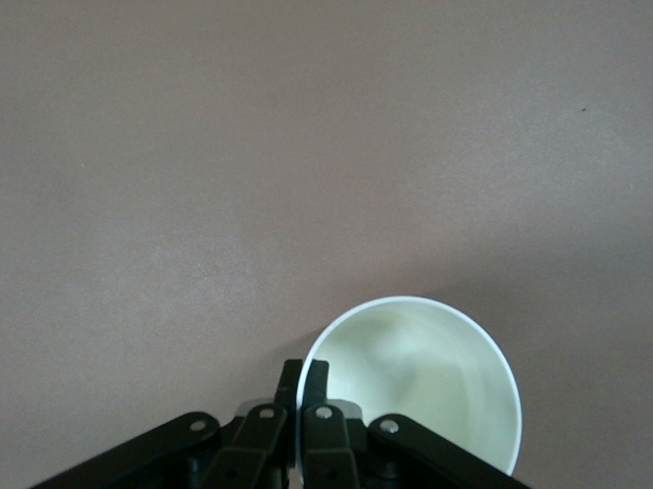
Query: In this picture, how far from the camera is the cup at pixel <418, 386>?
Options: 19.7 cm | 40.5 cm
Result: 19.7 cm
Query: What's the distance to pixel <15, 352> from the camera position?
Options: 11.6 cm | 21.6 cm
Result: 21.6 cm
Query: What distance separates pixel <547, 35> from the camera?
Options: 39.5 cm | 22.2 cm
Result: 22.2 cm
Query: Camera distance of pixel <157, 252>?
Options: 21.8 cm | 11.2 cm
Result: 21.8 cm
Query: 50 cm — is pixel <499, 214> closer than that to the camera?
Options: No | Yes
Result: Yes
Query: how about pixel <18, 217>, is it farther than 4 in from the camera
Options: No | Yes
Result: Yes
